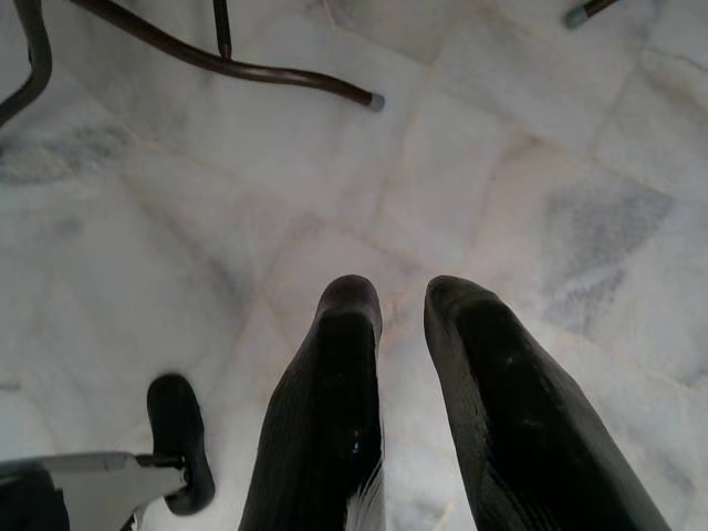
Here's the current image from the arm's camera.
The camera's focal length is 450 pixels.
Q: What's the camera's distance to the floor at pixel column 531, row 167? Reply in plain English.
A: From the lens, the floor at pixel column 531, row 167 is about 26.3 inches away.
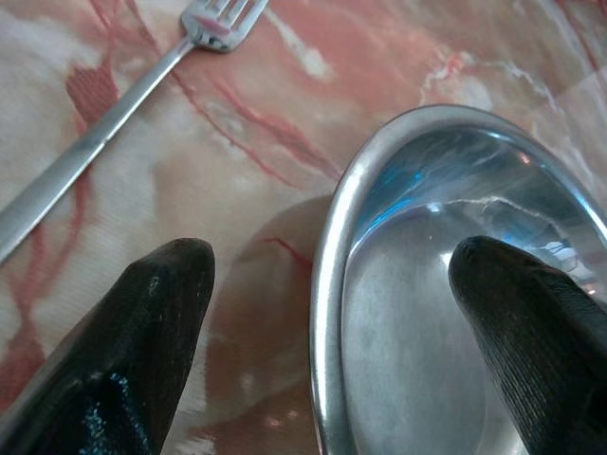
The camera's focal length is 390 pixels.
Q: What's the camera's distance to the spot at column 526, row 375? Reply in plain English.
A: From the lens, the spot at column 526, row 375 is about 2.8 inches away.
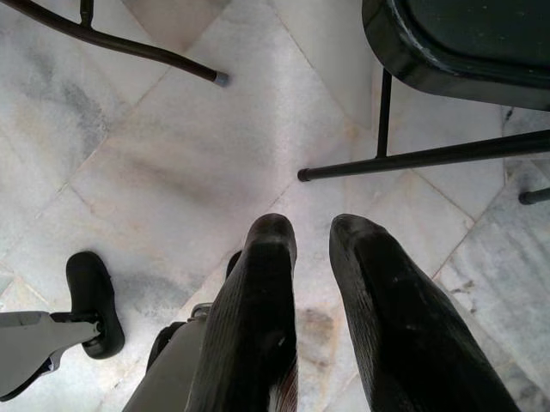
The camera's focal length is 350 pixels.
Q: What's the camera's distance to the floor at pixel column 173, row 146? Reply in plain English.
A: From the lens, the floor at pixel column 173, row 146 is about 25.6 inches away.
